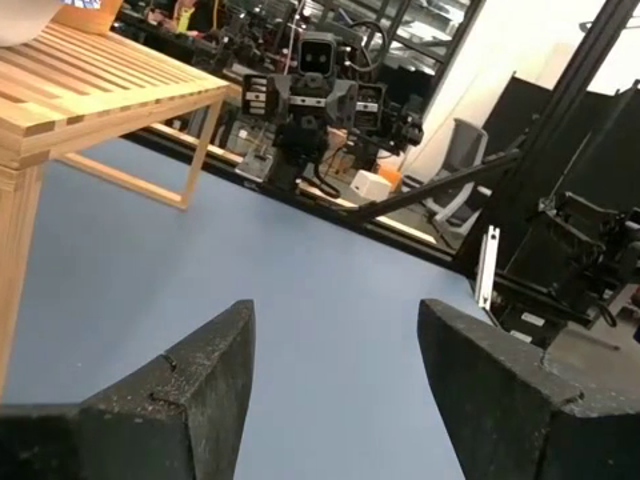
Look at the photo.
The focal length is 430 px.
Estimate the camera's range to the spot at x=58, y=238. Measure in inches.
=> 15.7 inches
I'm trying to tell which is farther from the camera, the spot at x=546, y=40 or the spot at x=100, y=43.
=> the spot at x=546, y=40
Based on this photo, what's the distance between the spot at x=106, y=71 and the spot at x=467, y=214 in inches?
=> 121.7 inches
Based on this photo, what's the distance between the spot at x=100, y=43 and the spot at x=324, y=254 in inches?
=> 15.1 inches
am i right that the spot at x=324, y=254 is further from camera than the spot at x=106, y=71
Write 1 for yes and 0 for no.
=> 1
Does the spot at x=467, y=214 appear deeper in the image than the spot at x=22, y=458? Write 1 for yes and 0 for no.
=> 1
